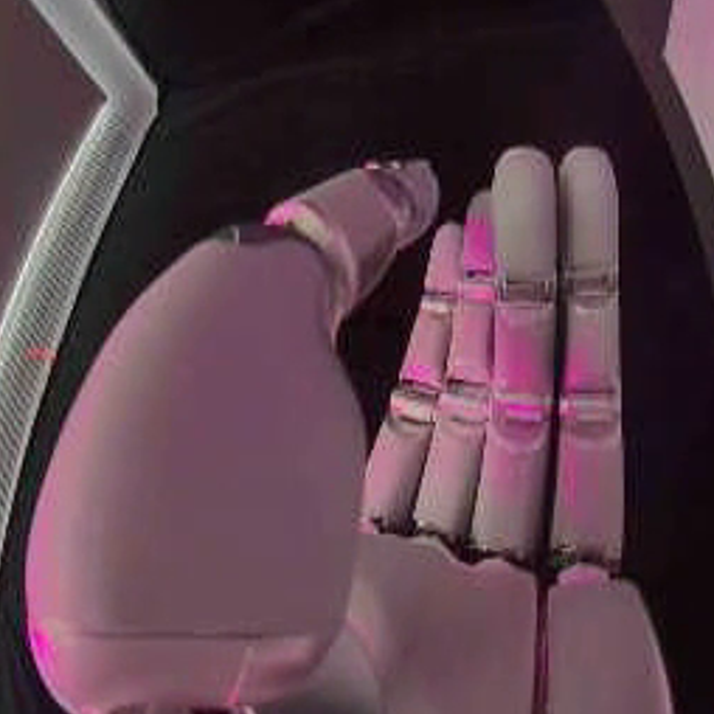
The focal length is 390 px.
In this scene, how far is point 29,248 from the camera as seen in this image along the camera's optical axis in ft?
3.542

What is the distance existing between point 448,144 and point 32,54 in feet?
5.180

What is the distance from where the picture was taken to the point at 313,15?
3.659ft

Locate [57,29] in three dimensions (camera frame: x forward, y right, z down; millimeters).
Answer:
(998, -1219, -1051)

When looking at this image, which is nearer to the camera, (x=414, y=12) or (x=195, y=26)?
(x=414, y=12)

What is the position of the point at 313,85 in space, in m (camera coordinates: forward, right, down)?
(0.995, -0.123, -0.639)

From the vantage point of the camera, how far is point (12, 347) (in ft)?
3.353

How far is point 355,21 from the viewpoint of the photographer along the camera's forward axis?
1.004m

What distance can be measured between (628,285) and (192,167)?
49.22 inches

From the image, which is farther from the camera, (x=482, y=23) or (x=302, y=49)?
(x=302, y=49)

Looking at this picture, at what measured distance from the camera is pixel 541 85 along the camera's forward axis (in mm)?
691

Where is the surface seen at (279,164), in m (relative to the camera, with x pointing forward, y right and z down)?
(0.957, -0.208, -0.417)

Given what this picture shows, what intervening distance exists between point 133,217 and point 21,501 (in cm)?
95.1

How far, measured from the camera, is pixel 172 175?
118.4 cm

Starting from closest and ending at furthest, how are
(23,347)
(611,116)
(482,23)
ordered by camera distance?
(611,116), (482,23), (23,347)

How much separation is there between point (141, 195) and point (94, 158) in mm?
311

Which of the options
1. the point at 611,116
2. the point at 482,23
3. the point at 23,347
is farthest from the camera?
the point at 23,347

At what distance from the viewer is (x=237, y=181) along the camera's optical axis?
1013 mm

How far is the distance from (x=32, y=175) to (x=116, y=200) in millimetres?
368

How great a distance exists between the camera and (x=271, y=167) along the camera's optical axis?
96.8 centimetres

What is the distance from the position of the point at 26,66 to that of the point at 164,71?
66.1 cm

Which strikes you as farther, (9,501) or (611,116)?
(9,501)

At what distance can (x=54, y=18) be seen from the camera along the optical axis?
0.973 metres
